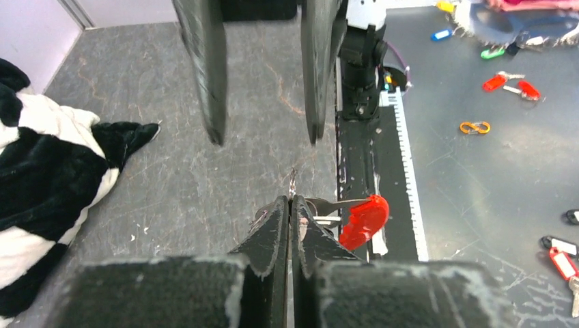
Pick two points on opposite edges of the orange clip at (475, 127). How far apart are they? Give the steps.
True span ≈ 5.4 cm
Endpoints: (459, 127), (490, 127)
Span in the image = 490 − 459 = 31 px
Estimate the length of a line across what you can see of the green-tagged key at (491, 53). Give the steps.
True span ≈ 4.5 cm
Endpoints: (480, 54), (503, 53)
Span in the image = √((503 − 480)² + (54 − 53)²) = 23 px
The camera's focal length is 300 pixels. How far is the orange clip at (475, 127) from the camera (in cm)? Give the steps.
Depth = focal length × true span ÷ span in the image = 300 × 5.4 ÷ 31 = 52.3 cm
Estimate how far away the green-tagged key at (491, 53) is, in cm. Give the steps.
Depth = focal length × true span ÷ span in the image = 300 × 4.5 ÷ 23 = 58.7 cm
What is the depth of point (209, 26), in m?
0.102
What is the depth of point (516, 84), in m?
0.574
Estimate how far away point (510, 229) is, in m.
0.442
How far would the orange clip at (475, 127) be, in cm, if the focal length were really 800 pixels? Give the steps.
Depth = focal length × true span ÷ span in the image = 800 × 5.4 ÷ 31 = 139.4 cm
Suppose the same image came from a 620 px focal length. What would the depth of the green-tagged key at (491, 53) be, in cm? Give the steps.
Depth = focal length × true span ÷ span in the image = 620 × 4.5 ÷ 23 = 121.3 cm
